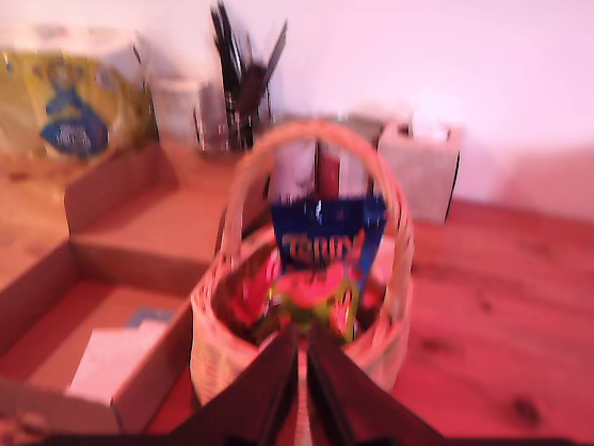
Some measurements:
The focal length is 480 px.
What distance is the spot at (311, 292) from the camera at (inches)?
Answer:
15 inches
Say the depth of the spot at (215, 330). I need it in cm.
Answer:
36 centimetres
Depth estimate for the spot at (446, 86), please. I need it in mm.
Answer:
712 millimetres
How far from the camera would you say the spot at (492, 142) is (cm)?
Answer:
73 centimetres
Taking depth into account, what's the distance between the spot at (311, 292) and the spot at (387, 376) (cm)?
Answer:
10 centimetres
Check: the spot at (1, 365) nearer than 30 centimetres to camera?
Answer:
No
